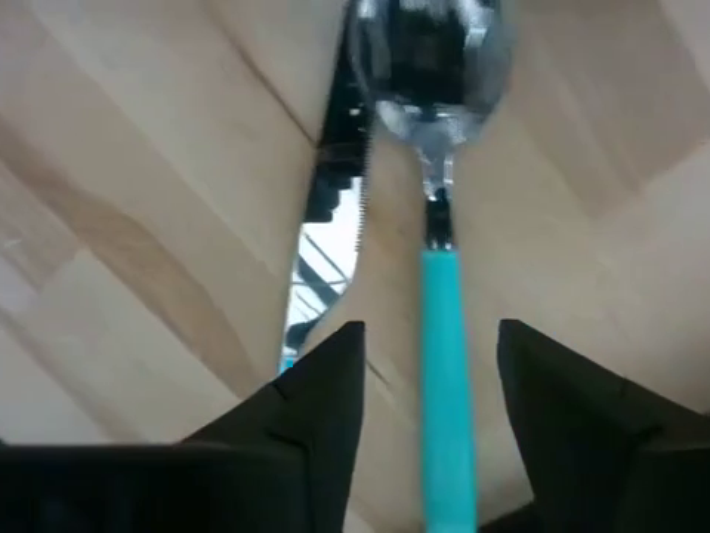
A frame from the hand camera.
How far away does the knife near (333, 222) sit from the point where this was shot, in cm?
approx. 15.0 centimeters

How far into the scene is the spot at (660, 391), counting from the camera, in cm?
approx. 15.5 centimeters

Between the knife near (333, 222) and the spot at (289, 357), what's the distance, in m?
approx. 0.052 meters

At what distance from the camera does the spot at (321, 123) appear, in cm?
approx. 14.2 centimeters

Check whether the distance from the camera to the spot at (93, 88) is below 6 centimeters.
nope

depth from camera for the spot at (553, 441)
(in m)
approx. 0.077 meters

